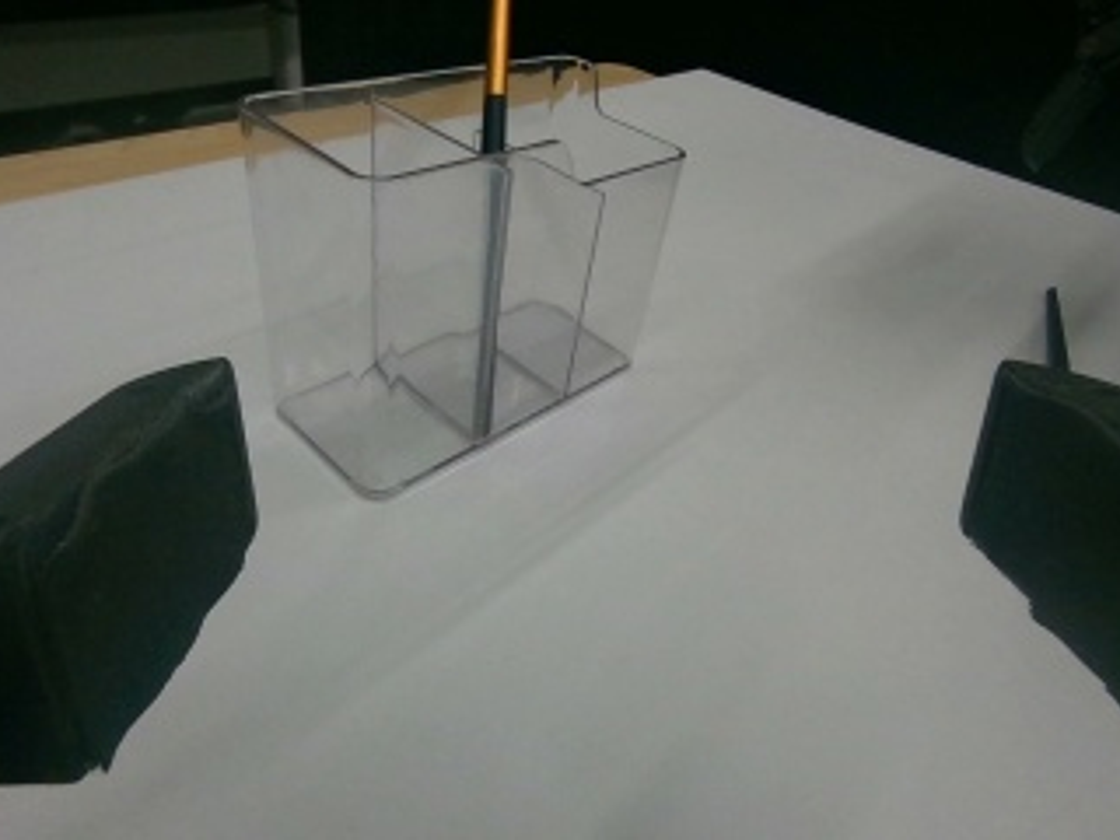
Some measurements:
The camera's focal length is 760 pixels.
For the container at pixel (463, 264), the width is 0.140 m.
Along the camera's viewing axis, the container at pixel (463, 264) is 0.200 m out.
